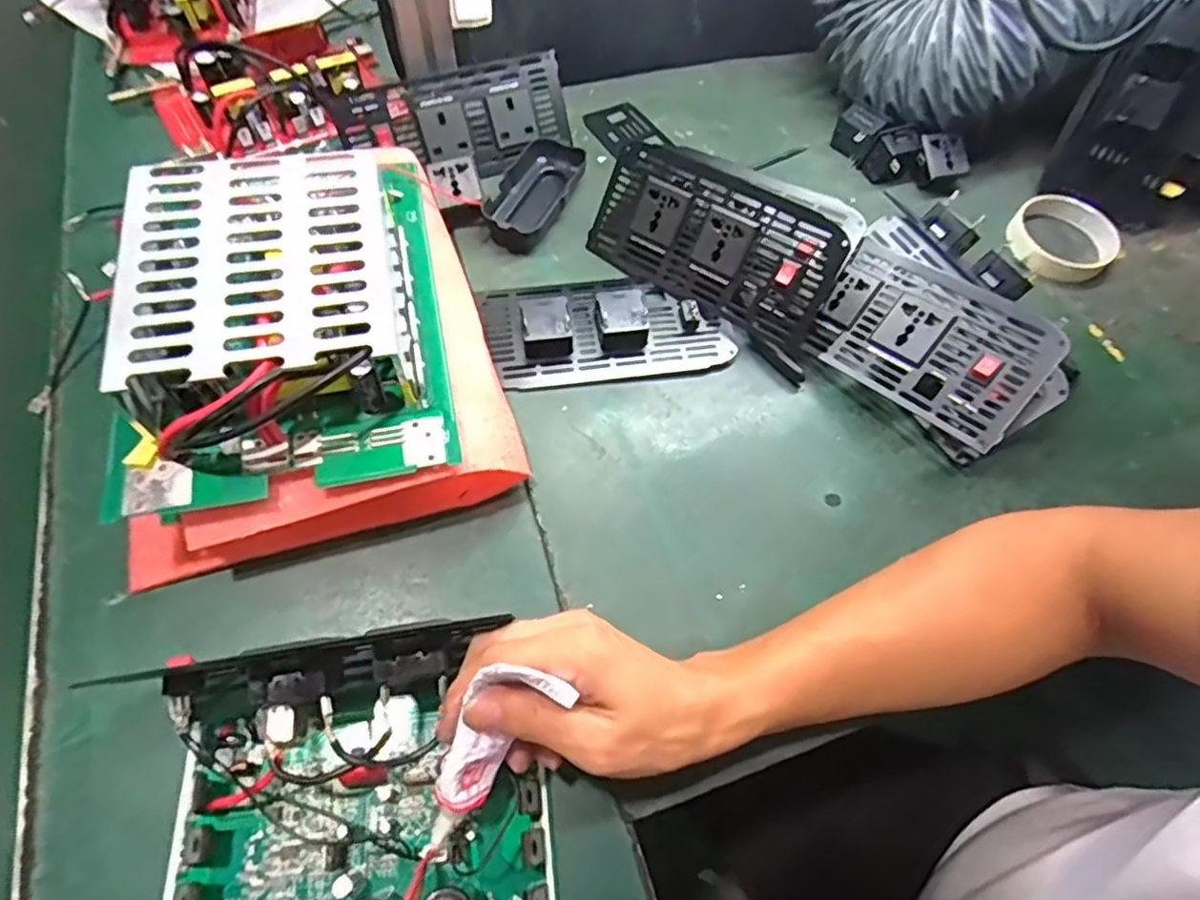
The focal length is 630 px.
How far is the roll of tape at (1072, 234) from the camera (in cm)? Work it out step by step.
Edge pixels: (1005, 238), (1120, 238)
Physical size ≈ 9.9 cm
Apparent size = 1120 - 1005 = 115 px
Depth = focal length · physical size / apparent size = 630 · 9.9 / 115 = 54.2 cm
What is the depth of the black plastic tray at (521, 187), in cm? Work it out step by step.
Edge pixels: (559, 142), (505, 229)
Physical size ≈ 8.6 cm
Apparent size = √((559 - 505)² + (229 - 142)²) = 102 px
Depth = focal length · physical size / apparent size = 630 · 8.6 / 102 = 53.1 cm
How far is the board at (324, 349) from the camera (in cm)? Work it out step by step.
Edge pixels: (253, 155), (251, 503)
Physical size ≈ 20.5 cm
Apparent size = √((253 - 251)² + (503 - 155)²) = 348 px
Depth = focal length · physical size / apparent size = 630 · 20.5 / 348 = 37.1 cm
